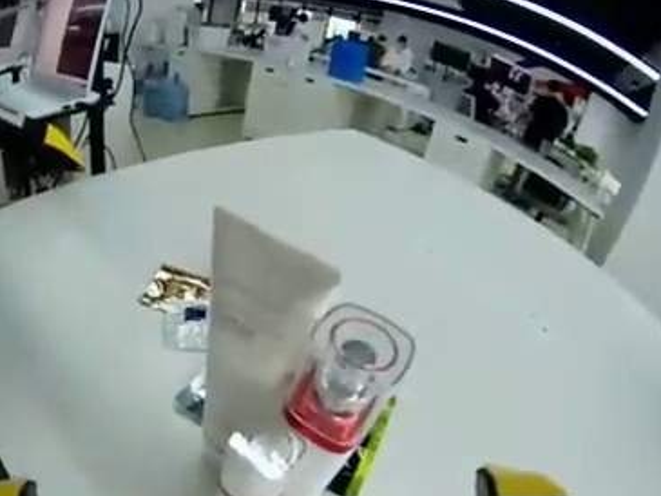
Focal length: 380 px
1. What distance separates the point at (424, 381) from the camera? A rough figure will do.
36 cm.
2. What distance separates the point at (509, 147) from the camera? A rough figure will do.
240 cm.
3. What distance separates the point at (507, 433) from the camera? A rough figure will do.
32 cm.
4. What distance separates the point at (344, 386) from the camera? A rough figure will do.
14 cm.
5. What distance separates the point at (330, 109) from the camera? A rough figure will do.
255 cm.
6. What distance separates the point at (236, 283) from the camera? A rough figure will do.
15 cm.
